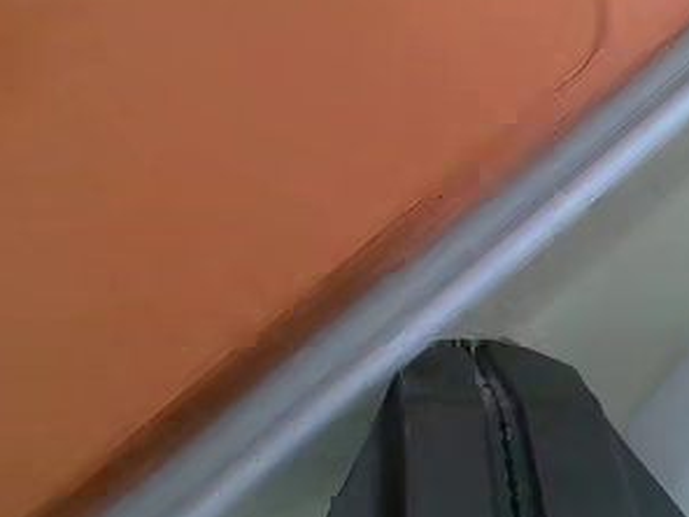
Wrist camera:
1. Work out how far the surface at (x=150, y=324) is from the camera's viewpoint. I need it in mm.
About 82 mm
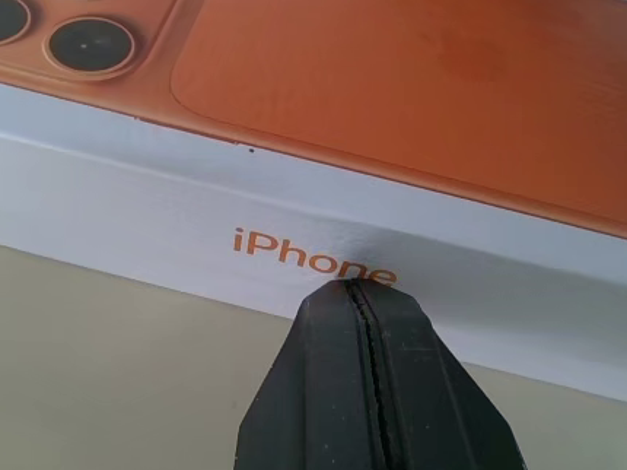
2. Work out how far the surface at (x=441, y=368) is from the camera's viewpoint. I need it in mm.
About 68 mm
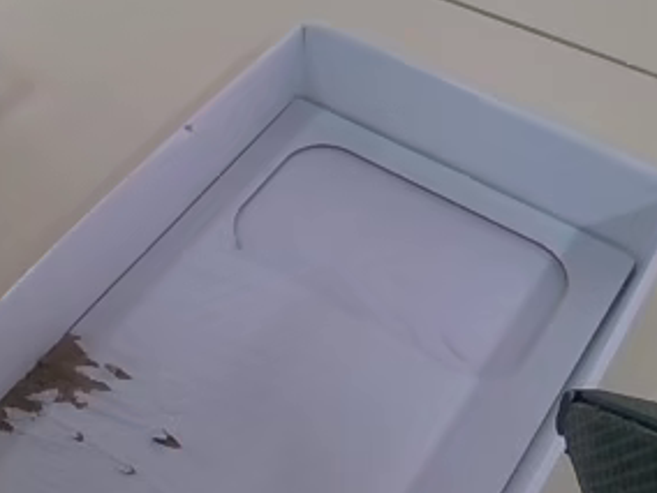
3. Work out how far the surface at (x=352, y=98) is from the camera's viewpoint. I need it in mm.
About 244 mm
